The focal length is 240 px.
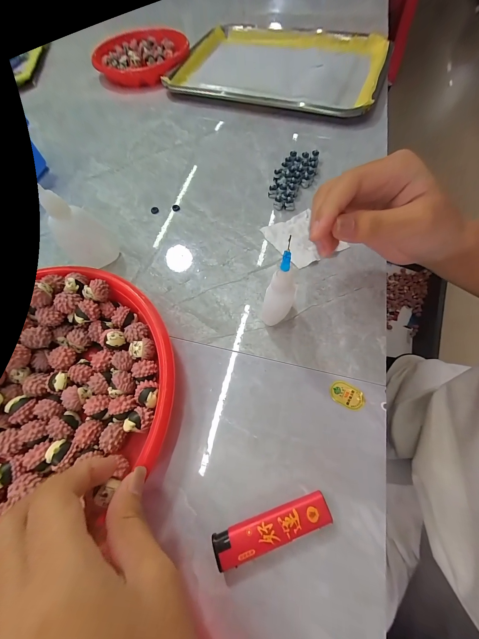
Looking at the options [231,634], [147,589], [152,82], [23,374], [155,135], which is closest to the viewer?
[147,589]

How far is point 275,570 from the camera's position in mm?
151

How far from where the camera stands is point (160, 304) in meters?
0.237

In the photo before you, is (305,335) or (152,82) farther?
(152,82)

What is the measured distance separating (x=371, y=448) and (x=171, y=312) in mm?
204

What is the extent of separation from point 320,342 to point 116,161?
0.369 meters

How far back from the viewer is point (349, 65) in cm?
40.9

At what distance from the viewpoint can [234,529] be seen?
15.6 centimetres

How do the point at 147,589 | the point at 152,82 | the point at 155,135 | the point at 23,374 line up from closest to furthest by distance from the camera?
the point at 147,589, the point at 23,374, the point at 155,135, the point at 152,82

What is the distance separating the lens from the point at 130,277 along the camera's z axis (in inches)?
9.99

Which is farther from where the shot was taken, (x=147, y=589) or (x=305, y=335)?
(x=305, y=335)

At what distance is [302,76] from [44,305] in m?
0.488

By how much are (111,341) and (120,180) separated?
0.804 feet

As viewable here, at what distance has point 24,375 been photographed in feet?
0.642

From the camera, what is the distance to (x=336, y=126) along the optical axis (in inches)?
13.60

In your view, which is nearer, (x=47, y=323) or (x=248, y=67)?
(x=47, y=323)

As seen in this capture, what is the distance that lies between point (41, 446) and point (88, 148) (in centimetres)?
41.4

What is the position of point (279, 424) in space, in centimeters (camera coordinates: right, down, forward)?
(3.2, 8.3, 18.6)

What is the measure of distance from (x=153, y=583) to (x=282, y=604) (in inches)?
4.02

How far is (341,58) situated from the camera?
42.1 cm

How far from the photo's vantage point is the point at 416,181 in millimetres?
152

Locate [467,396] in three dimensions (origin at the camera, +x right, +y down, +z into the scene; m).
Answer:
(0.230, 0.077, 0.237)

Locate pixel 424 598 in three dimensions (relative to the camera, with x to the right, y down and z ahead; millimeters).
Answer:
(182, 275, 232)
